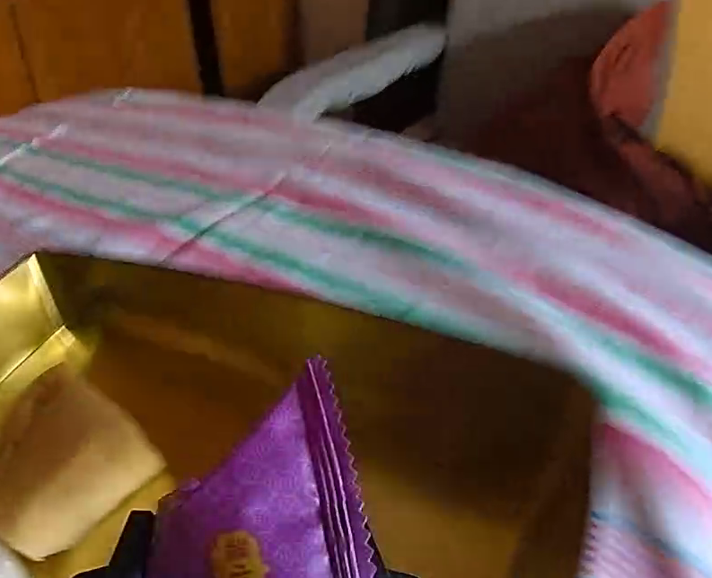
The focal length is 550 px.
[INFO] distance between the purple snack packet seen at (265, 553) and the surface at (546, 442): 6 in.
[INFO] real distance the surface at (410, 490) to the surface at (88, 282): 7 in.
